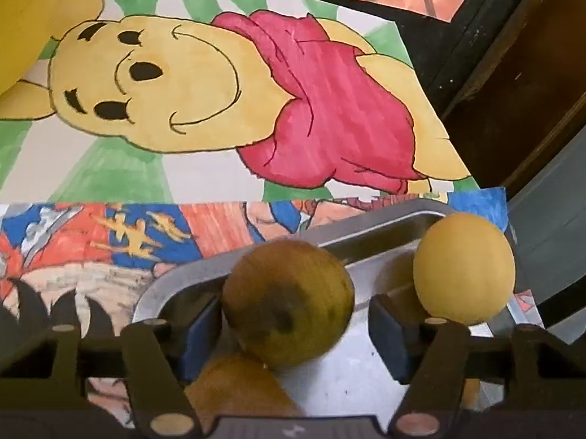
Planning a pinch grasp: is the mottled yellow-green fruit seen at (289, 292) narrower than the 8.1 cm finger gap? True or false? True.
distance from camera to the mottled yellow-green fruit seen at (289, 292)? 13.4 cm.
